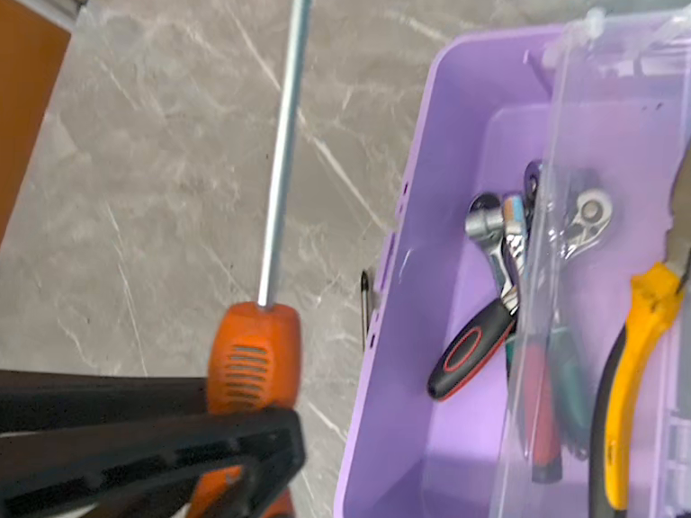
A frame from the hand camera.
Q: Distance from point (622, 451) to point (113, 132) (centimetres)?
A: 59.7 centimeters
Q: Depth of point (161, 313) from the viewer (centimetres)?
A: 55.4 centimeters
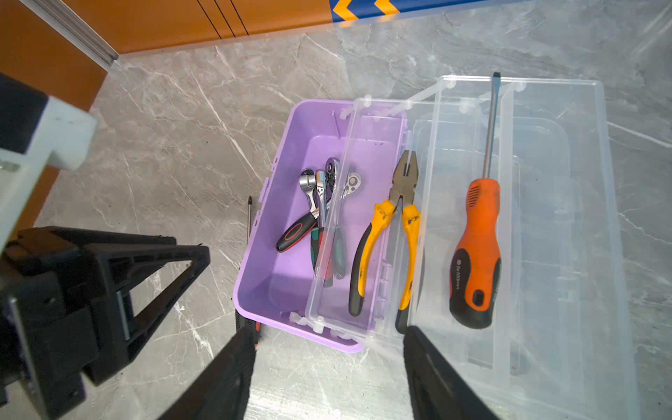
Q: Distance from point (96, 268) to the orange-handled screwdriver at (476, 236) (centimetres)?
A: 23.3 centimeters
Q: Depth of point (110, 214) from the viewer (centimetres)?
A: 43.8 centimeters
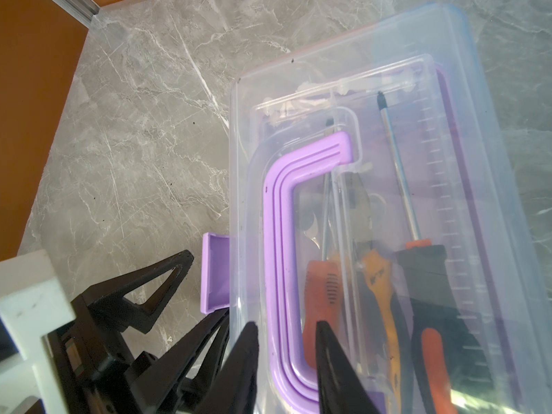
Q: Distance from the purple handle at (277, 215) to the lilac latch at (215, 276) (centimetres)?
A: 7.4 centimeters
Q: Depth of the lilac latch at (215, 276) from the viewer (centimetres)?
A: 17.1 centimeters
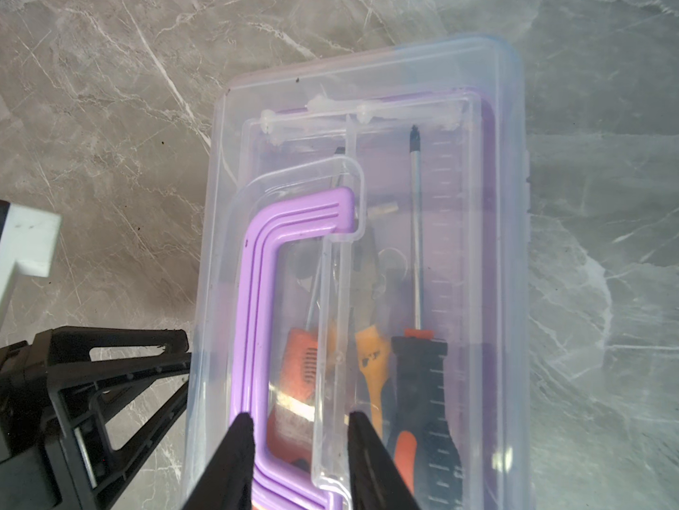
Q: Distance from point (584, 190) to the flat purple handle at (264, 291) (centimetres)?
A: 22.3 centimeters
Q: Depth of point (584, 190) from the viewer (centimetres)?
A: 23.5 centimeters
